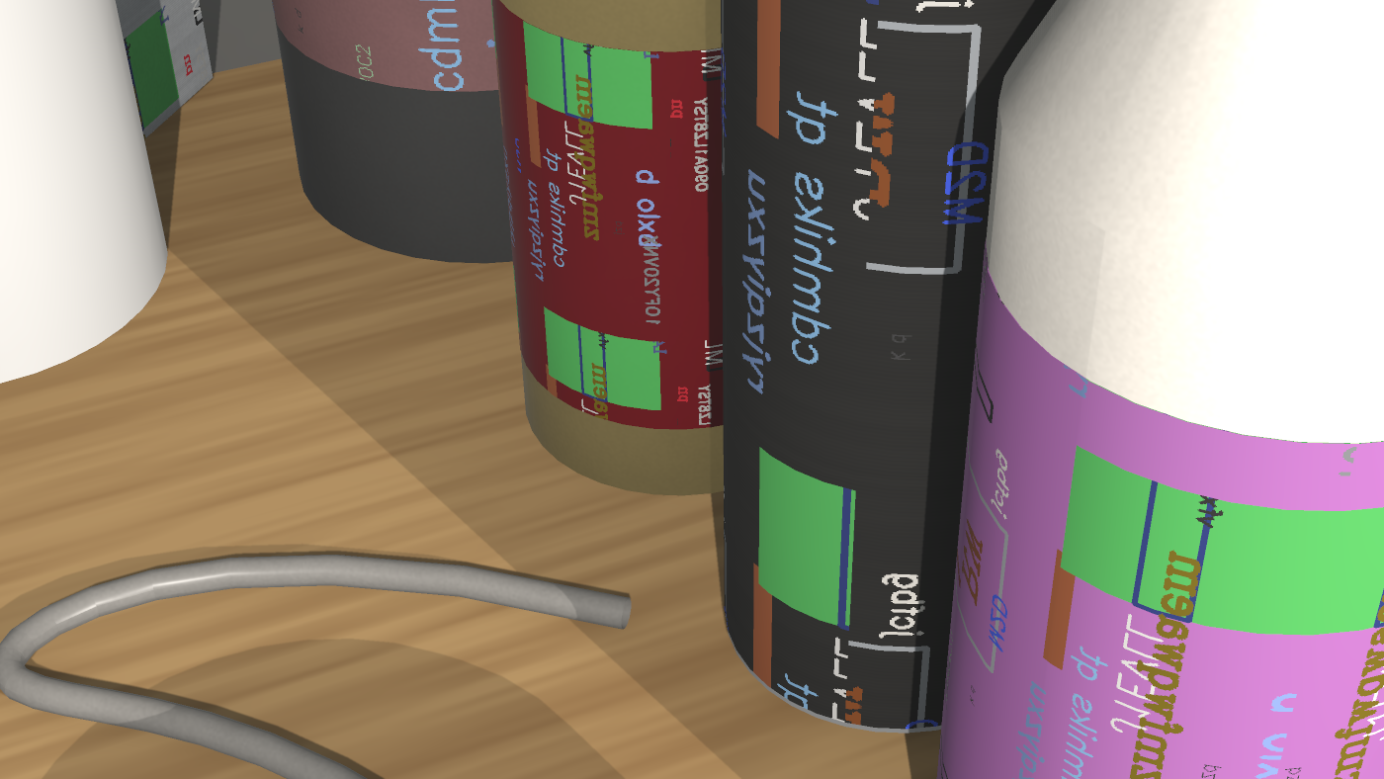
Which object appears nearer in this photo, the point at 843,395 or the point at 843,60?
the point at 843,60

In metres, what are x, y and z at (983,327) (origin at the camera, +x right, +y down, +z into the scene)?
(0.032, -0.007, 0.223)

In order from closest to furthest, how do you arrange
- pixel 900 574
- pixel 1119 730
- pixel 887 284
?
pixel 1119 730, pixel 887 284, pixel 900 574

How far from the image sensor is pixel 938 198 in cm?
24.5

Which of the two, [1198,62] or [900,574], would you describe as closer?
[1198,62]

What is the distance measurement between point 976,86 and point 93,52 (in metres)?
0.197

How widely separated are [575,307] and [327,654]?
0.229 feet

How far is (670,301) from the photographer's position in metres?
0.328

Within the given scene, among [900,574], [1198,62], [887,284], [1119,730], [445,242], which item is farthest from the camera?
[445,242]

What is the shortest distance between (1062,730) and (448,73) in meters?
0.204

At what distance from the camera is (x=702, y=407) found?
342mm

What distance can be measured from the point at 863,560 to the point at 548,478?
9.0 cm

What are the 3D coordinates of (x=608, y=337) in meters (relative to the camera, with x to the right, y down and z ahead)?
(-0.014, -0.009, 0.336)

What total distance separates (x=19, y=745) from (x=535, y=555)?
8.8 cm

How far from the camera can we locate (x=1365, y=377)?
189 mm

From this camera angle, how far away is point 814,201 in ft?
0.825

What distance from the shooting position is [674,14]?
29.7cm

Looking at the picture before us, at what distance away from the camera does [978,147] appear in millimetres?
241

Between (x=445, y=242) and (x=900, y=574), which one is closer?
(x=900, y=574)

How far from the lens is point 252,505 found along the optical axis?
0.354 metres

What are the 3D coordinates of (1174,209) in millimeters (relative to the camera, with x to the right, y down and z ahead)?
(45, -17, 187)

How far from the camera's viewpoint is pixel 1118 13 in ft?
0.632

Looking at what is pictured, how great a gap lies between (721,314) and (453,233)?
0.315 ft
